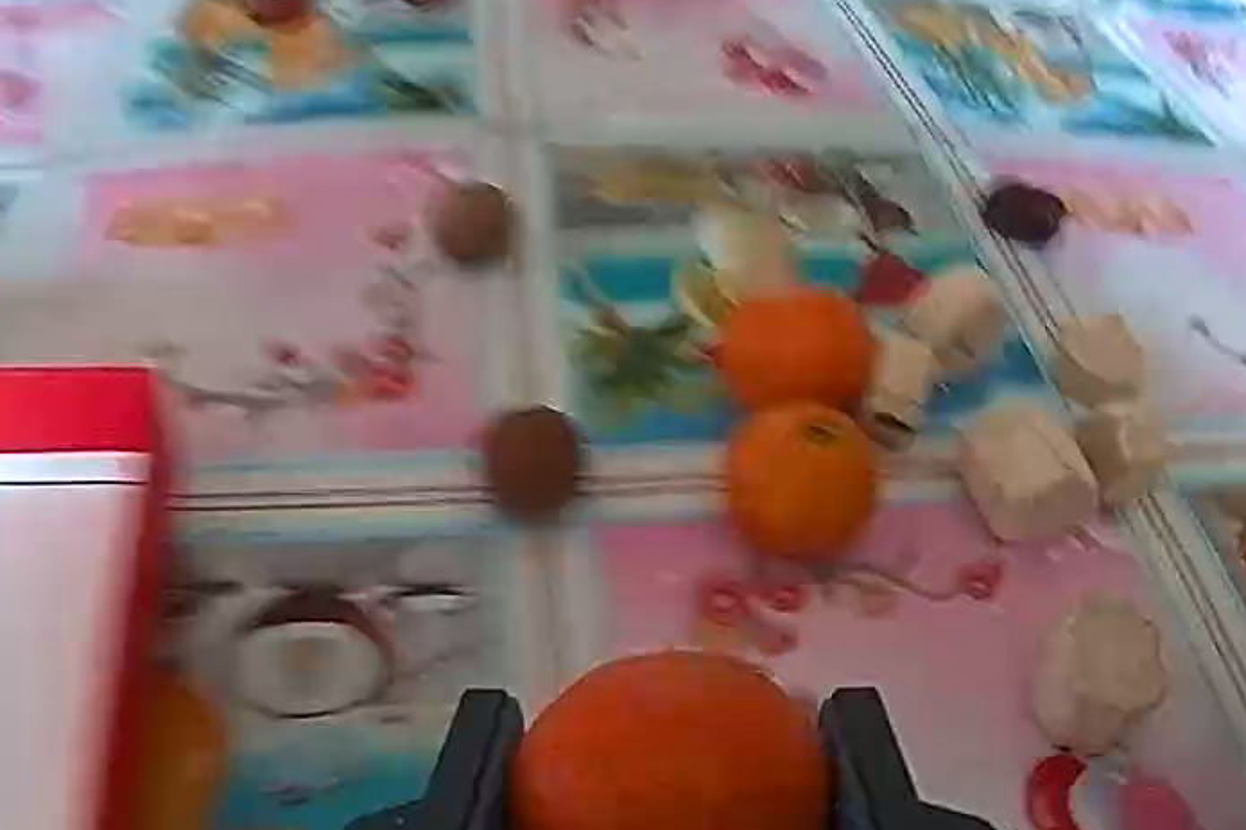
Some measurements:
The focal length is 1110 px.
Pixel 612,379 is 0.0 cm above the tabletop.
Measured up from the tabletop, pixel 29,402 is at 2.9 cm.
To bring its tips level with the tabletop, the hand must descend 5.6 cm.
